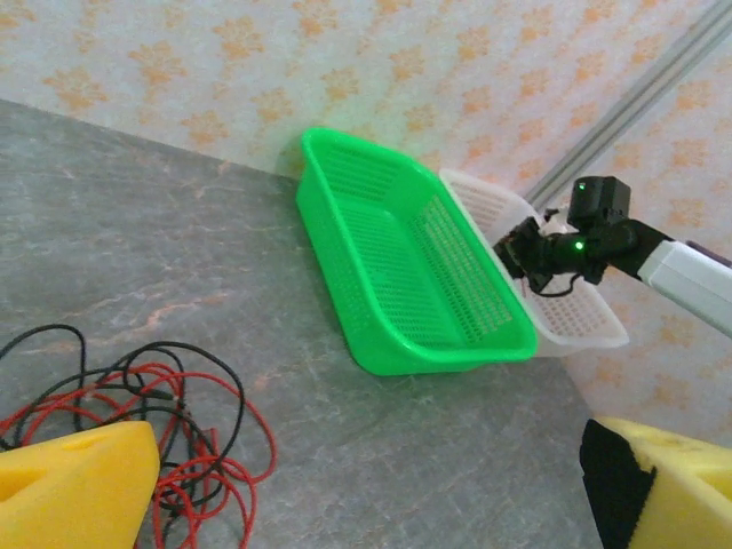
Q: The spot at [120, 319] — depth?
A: 39.0 cm
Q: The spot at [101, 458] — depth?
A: 7.8 cm
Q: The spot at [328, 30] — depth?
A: 53.7 cm
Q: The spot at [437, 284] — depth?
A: 67.9 cm
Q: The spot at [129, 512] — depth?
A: 8.6 cm
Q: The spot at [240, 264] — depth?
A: 51.1 cm
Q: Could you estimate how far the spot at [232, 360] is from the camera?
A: 42.4 cm
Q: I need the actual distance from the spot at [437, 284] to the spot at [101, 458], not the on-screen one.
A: 62.3 cm
